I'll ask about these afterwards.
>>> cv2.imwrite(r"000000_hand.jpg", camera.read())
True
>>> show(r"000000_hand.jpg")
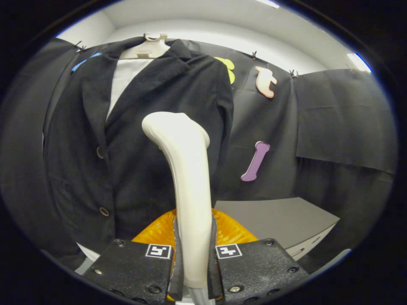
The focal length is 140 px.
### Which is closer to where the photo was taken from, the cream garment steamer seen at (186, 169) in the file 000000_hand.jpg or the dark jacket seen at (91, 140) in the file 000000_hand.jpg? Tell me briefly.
It's the cream garment steamer.

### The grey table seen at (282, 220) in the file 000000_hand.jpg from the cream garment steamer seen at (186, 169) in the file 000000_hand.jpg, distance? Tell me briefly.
About 17.3 inches apart.

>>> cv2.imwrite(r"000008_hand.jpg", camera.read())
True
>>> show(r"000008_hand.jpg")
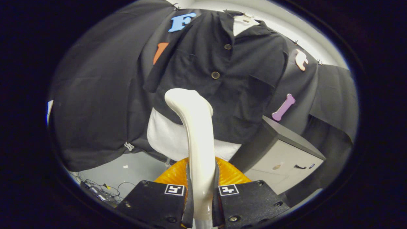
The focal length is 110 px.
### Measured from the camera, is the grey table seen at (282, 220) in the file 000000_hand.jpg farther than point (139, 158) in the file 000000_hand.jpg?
Yes.

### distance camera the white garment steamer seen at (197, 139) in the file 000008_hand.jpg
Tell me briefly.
About 4.5 inches from the camera.

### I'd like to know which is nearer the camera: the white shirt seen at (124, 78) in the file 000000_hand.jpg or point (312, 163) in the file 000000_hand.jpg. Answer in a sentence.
It looks like the white shirt seen at (124, 78) in the file 000000_hand.jpg is nearer.

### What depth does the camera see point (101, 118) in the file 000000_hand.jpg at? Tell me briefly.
Point (101, 118) in the file 000000_hand.jpg sits about 6.6 inches away.

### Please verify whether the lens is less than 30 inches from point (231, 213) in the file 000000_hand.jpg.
Yes.

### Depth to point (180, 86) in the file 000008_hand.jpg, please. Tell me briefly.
Approximately 11.9 inches.

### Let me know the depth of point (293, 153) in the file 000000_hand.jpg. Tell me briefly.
The depth is 33.2 inches.

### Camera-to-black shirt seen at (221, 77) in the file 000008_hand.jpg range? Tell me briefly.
Depth: 11.1 inches.

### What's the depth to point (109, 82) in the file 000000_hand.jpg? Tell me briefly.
The camera is 7.2 inches from point (109, 82) in the file 000000_hand.jpg.

